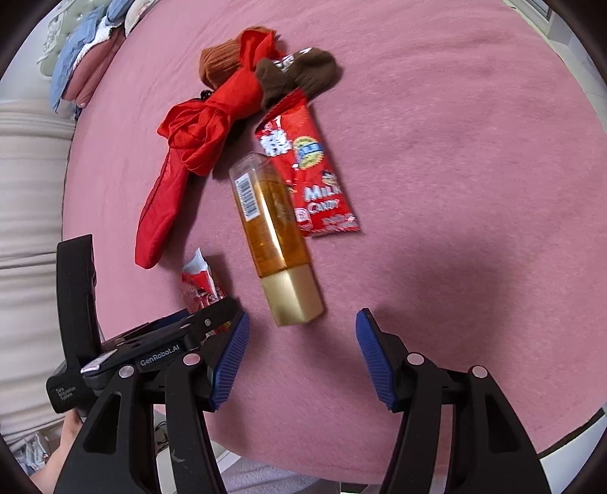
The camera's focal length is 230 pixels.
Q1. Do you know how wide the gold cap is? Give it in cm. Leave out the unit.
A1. 3.4

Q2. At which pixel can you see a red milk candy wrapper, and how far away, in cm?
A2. <309, 171>, 14.0 centimetres

